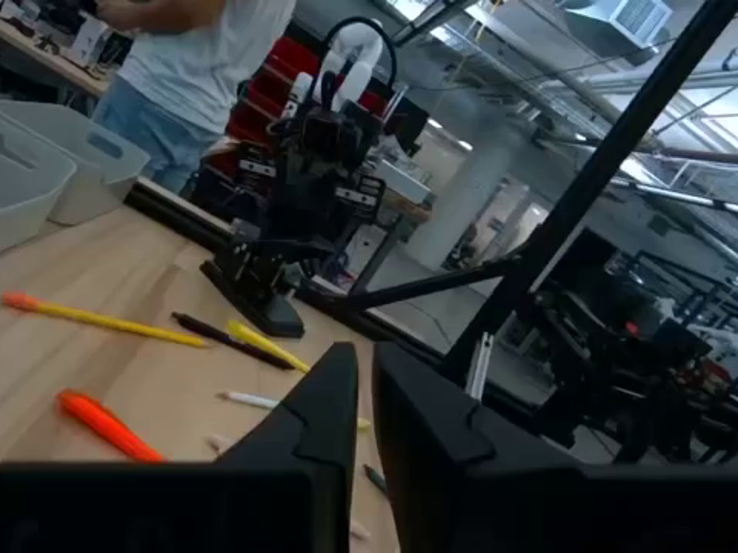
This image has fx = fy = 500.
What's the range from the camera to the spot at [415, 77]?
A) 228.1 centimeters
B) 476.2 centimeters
B
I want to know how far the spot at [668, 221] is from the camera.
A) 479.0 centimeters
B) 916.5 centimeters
A
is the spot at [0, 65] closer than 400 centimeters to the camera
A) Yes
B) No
A
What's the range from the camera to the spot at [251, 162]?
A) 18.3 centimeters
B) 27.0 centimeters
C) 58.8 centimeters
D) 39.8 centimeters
C
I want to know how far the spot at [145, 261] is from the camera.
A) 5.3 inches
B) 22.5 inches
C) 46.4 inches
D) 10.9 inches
B
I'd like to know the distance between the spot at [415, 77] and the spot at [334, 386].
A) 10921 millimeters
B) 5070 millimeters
B
